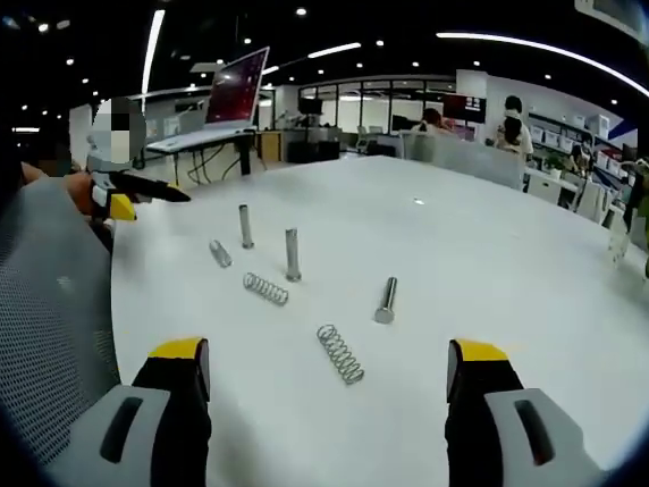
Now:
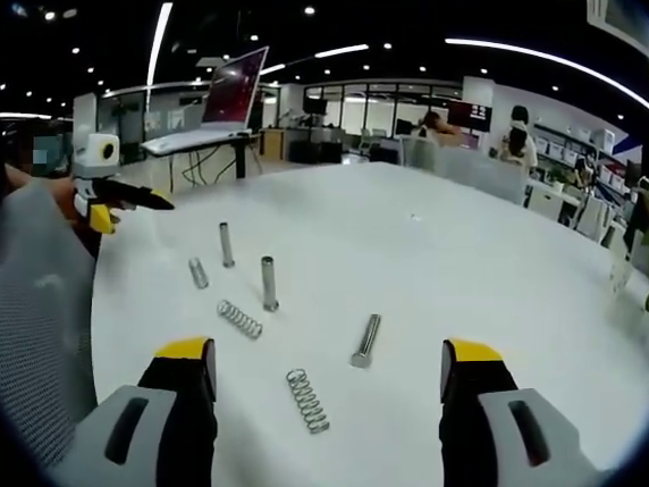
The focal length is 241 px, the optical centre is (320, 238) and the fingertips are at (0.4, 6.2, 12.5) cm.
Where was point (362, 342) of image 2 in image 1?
[383, 300]
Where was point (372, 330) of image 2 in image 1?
[391, 290]
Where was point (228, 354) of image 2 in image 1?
[256, 322]
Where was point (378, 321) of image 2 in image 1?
[395, 283]
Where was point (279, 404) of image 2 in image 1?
[310, 362]
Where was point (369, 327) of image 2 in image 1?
[388, 288]
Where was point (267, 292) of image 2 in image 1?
[290, 264]
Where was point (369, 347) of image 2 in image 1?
[390, 304]
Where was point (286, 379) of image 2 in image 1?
[316, 336]
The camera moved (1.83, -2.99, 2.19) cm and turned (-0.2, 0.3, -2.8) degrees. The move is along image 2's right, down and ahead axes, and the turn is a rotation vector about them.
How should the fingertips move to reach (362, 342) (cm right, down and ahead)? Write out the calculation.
Match in image 1: (383, 300)
Lens distortion: too large to triangulate
Depth ≈ 20.0 cm
Right of the camera ≈ 3.8 cm
Down from the camera ≈ 9.4 cm
From the fingertips = (right, down, depth) − fingertips = (3.8, 9.4, 20.0) − (0.4, 6.2, 12.5) = (3.4, 3.2, 7.5) cm
Between the fingers? no
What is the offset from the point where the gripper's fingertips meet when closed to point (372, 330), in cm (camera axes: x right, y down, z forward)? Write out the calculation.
Match in image 1: (391, 290)
Lens distortion: too large to triangulate
Depth ≈ 20.9 cm
Right of the camera ≈ 4.9 cm
Down from the camera ≈ 8.7 cm
From the fingertips = (right, down, depth) − fingertips = (4.9, 8.7, 20.9) − (0.4, 6.2, 12.5) = (4.5, 2.5, 8.4) cm
Between the fingers? no
